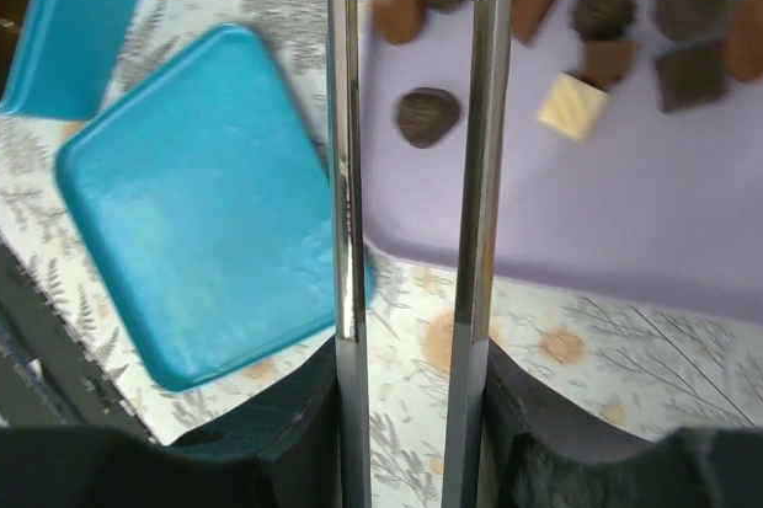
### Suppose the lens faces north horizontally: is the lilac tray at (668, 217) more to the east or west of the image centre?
east

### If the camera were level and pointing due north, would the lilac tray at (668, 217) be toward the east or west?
east

